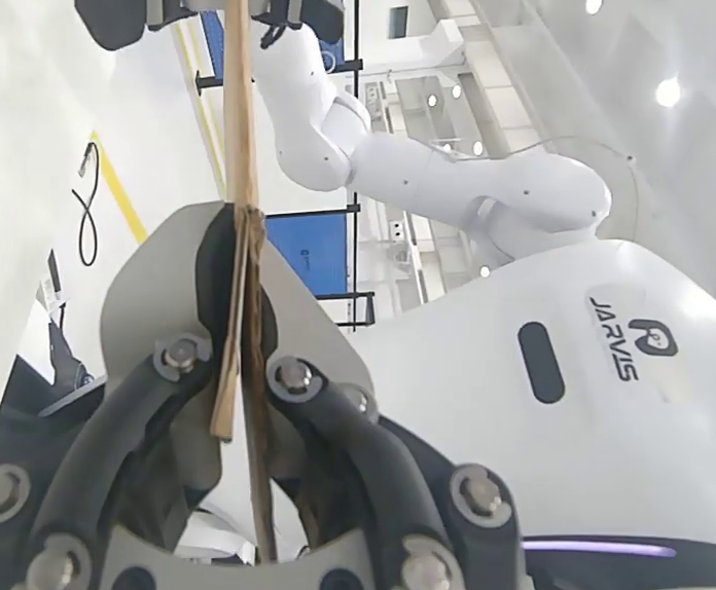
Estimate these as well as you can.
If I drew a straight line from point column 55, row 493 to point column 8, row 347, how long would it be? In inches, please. 15.9 in
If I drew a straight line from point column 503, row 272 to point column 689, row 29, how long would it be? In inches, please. 188.8 in
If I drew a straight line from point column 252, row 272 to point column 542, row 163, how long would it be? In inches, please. 21.9 in
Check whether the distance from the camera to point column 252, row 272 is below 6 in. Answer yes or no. Yes
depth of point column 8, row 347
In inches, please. 14.8 in
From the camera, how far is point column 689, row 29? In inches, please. 161.7 in
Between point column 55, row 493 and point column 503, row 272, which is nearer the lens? Point column 55, row 493
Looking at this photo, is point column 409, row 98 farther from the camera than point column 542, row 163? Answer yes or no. Yes
